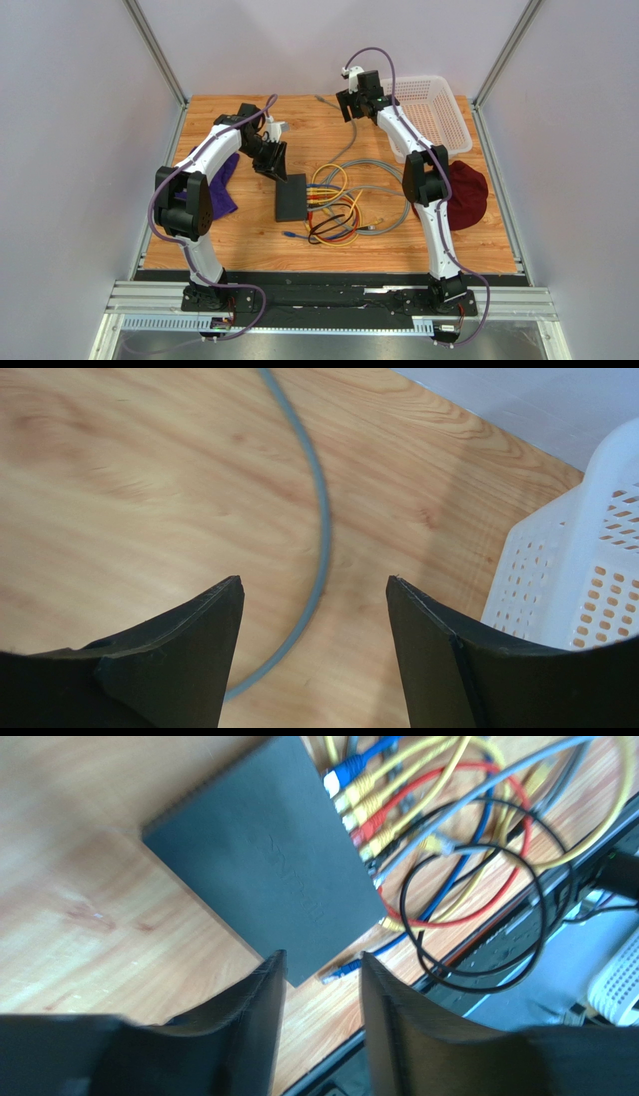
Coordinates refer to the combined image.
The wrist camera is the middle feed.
What's the left-right separation from the fingertips to the basket located at (x=570, y=570)? Report lengths in cm. Answer: Right by 11.5 cm.
